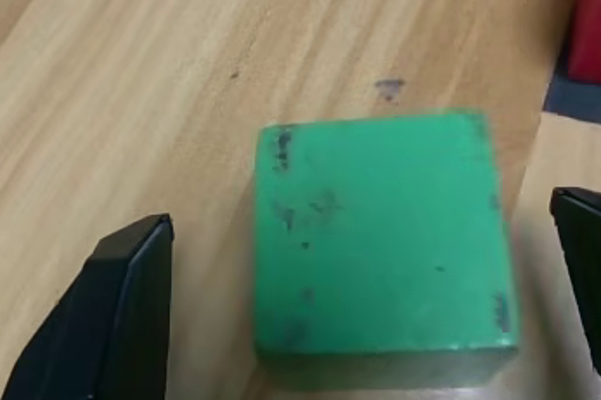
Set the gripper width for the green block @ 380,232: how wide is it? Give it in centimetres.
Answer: About 4.2 centimetres, judging by the image.
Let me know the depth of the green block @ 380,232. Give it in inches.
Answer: It's 4.5 inches away.
